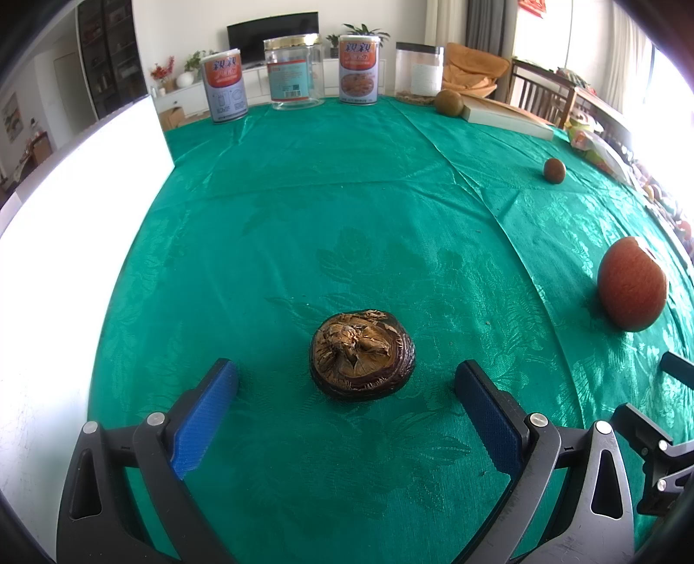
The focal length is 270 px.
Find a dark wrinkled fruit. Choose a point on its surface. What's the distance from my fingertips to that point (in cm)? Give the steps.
Where the fingertips would meet: pixel (343, 356), depth ≈ 13.1 cm
Dark wrinkled fruit: pixel (362, 353), depth ≈ 9.2 cm
Forward = object depth - fingertip depth = 9.2 - 13.1 = -3.9 cm
Right of the fingertips ≈ 0.7 cm
Down from the fingertips ≈ -1.1 cm
Straight-line distance = √(forward² + right² + down²) = √((-3.9)² + 0.7² + (-1.1)²) = 4.1 cm
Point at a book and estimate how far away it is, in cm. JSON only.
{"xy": [478, 110], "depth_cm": 31.2}
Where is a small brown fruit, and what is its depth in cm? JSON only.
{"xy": [446, 102], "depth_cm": 31.5}
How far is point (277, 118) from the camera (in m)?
0.317
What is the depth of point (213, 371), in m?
0.095
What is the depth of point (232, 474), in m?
0.084
